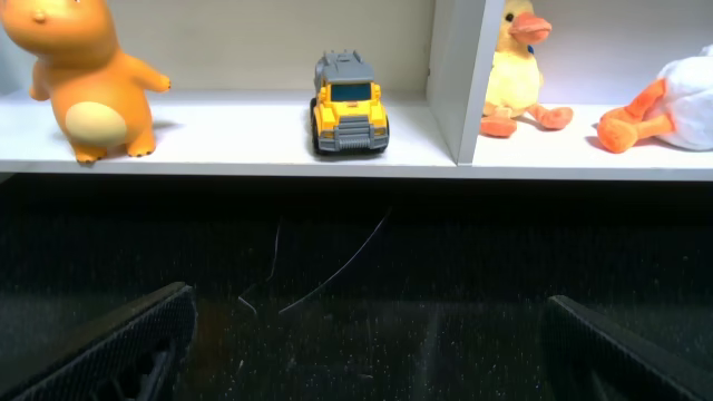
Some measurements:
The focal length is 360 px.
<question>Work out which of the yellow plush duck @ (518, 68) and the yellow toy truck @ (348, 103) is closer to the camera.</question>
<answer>Closer: the yellow toy truck</answer>
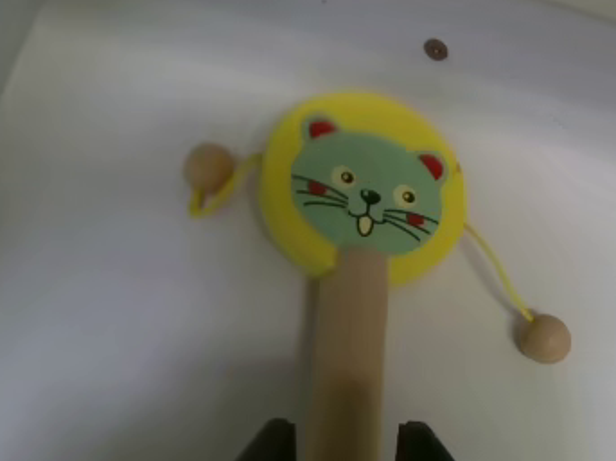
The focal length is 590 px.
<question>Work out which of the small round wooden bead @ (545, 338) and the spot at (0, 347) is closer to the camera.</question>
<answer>Closer: the spot at (0, 347)</answer>
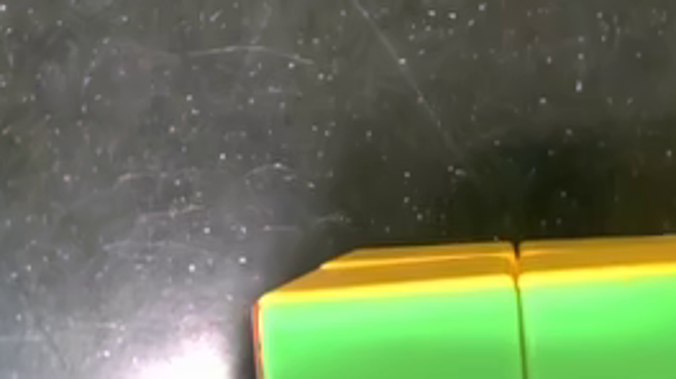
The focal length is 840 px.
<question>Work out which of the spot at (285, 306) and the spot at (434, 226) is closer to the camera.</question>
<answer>Closer: the spot at (285, 306)</answer>
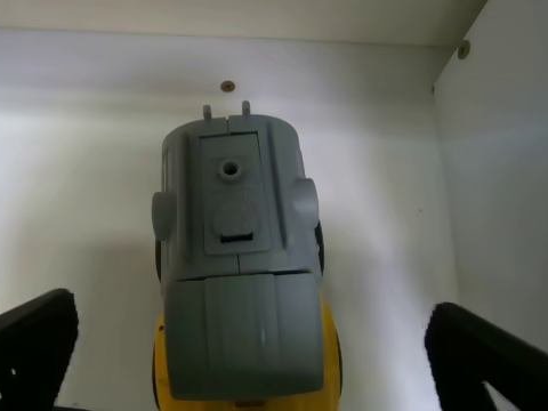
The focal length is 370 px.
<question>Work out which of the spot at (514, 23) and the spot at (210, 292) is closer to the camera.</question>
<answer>Closer: the spot at (210, 292)</answer>
